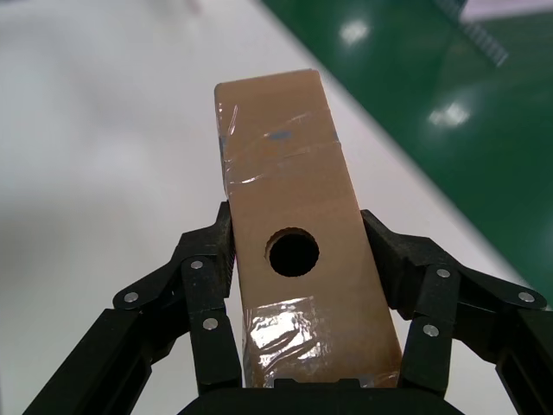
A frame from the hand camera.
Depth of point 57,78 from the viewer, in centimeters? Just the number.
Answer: 59.0
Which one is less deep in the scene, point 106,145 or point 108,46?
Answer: point 106,145
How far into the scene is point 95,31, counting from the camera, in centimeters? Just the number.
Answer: 65.4
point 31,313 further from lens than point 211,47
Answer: No
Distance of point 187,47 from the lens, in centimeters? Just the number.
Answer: 62.6
